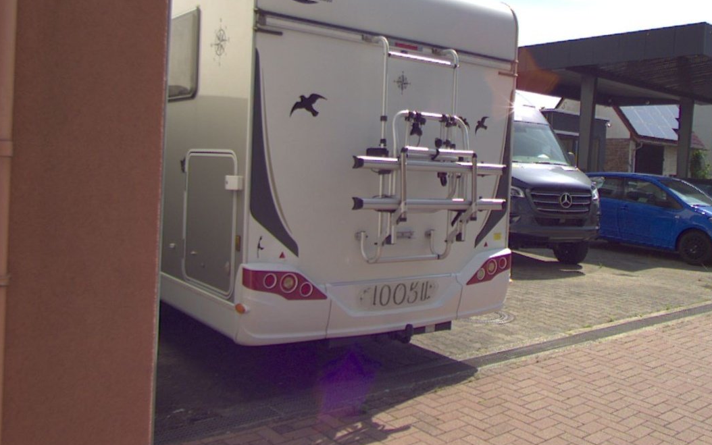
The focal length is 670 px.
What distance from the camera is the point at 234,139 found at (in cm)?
380

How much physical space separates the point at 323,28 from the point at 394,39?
0.55 m

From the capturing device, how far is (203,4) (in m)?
3.62

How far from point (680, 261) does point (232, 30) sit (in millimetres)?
9492

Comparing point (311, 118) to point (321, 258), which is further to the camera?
point (321, 258)

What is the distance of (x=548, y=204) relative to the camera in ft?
30.6

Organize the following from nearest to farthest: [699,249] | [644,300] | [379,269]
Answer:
[379,269], [644,300], [699,249]

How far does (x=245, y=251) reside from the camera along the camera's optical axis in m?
3.91

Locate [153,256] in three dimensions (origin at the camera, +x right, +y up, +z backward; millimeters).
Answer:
(-1064, -168, -3596)

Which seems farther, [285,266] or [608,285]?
[608,285]

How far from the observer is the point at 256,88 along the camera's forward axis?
12.6 feet

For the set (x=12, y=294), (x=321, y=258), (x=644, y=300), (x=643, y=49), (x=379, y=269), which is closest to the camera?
(x=321, y=258)

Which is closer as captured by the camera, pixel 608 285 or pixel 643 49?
pixel 608 285

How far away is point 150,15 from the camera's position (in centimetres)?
348

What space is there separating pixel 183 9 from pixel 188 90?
41 centimetres

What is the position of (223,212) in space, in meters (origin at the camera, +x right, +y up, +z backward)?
(-0.74, 0.06, -3.83)

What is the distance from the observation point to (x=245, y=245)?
12.8 feet

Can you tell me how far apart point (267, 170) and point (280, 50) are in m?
0.69

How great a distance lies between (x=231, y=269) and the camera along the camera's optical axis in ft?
12.6

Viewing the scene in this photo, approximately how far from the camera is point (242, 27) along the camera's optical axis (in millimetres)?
3781

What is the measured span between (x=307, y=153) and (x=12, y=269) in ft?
5.16

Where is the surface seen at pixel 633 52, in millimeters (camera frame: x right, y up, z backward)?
(5873, 3454, -13788)

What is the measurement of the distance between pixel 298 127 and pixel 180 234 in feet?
2.91
